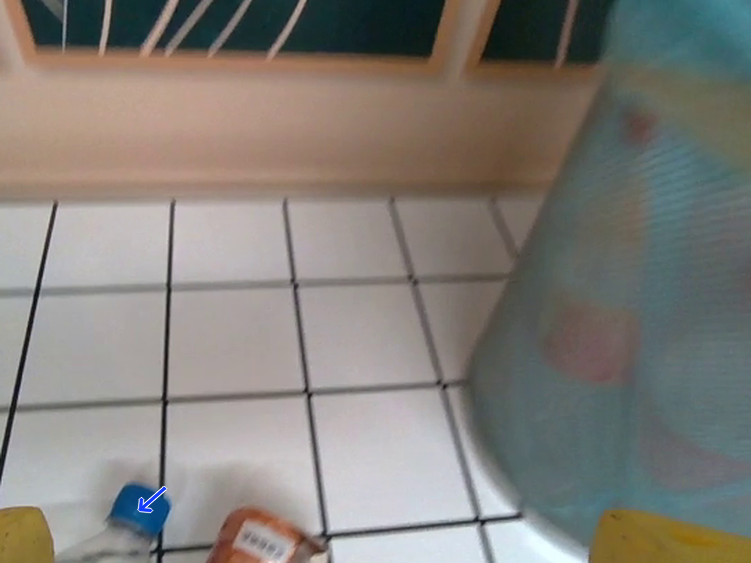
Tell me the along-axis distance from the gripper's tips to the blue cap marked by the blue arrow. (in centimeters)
15.5 cm more.
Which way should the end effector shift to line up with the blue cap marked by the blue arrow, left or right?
My answer: left.
